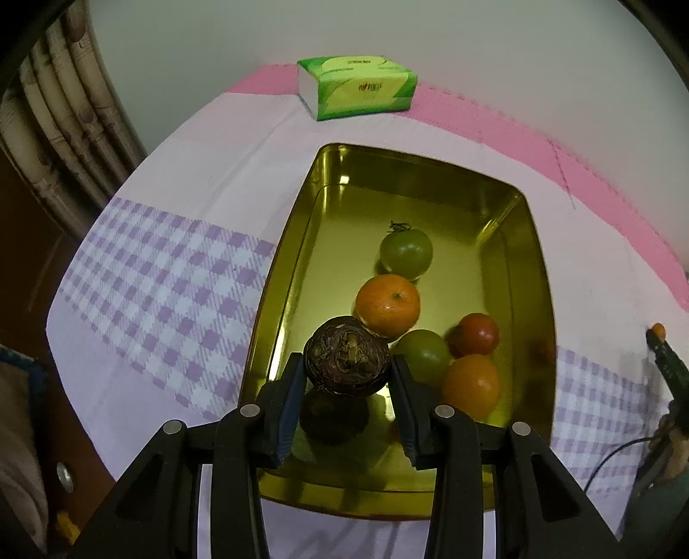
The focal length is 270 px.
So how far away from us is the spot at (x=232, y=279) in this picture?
184 millimetres
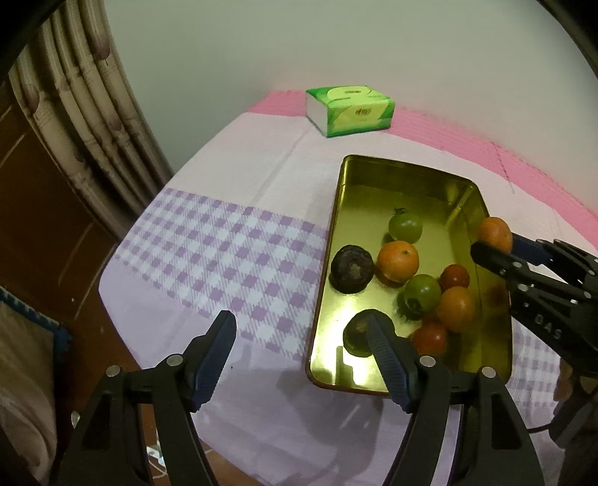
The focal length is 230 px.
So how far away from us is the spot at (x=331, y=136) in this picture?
344 millimetres
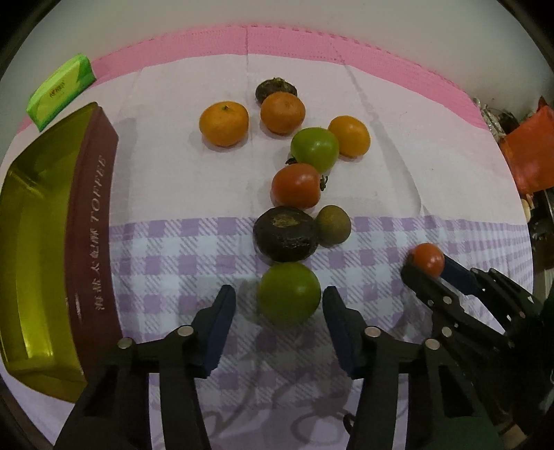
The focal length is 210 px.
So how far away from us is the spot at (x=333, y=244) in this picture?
141 millimetres
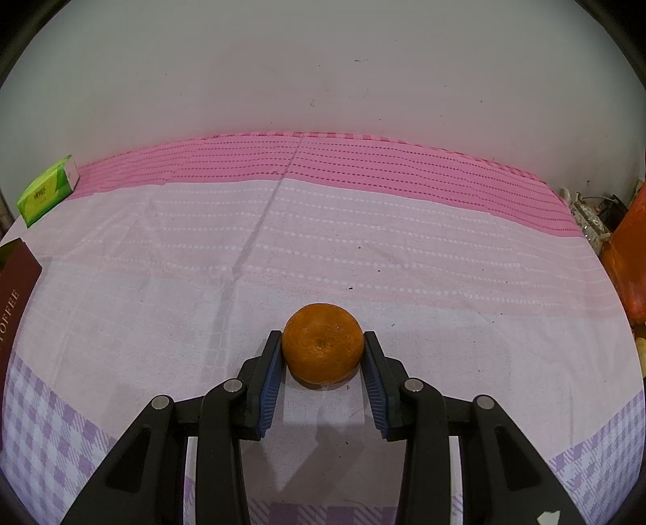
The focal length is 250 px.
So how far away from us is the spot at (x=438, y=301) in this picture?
148 millimetres
